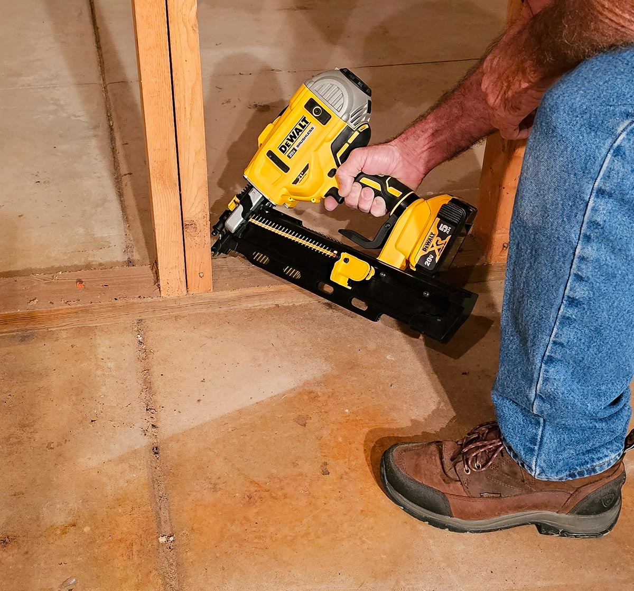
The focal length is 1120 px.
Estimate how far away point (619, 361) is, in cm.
121.4
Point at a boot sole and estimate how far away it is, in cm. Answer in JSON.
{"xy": [513, 518], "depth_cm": 133.2}
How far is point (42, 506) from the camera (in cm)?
135.0
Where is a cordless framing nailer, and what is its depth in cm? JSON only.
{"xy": [327, 259], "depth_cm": 160.0}
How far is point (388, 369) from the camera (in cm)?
154.7
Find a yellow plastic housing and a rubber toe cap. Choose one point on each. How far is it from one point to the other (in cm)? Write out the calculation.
Yellow plastic housing: at (298, 152), depth: about 150.7 cm
Rubber toe cap: at (413, 486), depth: about 135.2 cm
Gap in the image plane: about 44.5 cm
Depth gap = 150.7 - 135.2 = 15.5 cm
Distance = sqrt(gap in the image plane^2 + depth gap^2) = sqrt(44.5^2 + 15.5^2) = 47.1 cm
